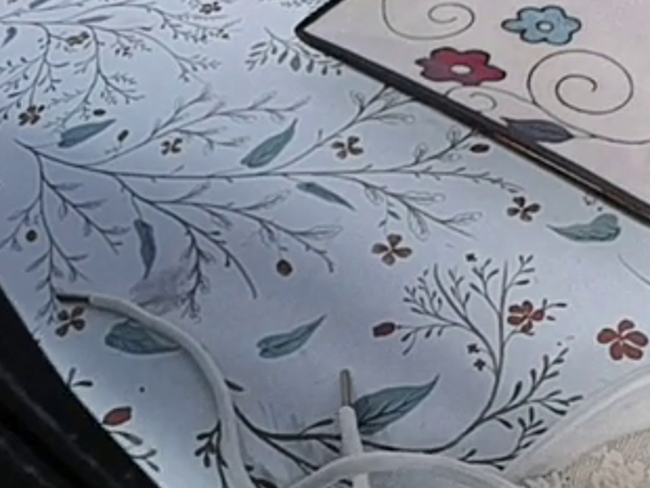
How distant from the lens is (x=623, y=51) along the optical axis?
0.311m

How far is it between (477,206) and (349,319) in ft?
0.231

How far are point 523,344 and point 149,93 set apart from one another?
239mm

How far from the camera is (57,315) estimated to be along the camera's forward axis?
0.922ft

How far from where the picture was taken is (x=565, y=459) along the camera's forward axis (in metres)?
0.160

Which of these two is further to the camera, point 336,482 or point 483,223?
point 483,223

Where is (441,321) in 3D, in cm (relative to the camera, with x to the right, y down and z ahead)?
(4.1, 2.7, 24.8)

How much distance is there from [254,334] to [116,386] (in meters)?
0.055

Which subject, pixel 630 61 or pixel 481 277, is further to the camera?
pixel 630 61

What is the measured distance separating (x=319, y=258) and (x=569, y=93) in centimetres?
13.3

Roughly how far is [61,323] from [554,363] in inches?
7.53

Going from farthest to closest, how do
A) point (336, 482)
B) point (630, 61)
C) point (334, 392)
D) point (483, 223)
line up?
point (630, 61) > point (483, 223) > point (334, 392) > point (336, 482)

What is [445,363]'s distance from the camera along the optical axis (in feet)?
0.777

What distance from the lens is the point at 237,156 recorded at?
32.3 cm

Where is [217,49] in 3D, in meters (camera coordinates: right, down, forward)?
(-0.058, -0.109, 0.386)

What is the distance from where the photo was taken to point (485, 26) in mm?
339

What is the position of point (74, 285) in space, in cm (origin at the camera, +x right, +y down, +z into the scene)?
(-10.6, 1.7, 29.0)

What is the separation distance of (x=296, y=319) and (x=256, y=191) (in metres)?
0.071

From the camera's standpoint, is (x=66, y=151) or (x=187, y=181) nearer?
(x=187, y=181)

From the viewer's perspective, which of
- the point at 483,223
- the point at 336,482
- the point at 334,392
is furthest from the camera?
the point at 483,223

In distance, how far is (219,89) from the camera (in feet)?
1.187

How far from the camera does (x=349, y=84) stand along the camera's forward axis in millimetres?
343

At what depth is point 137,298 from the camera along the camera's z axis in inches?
10.99
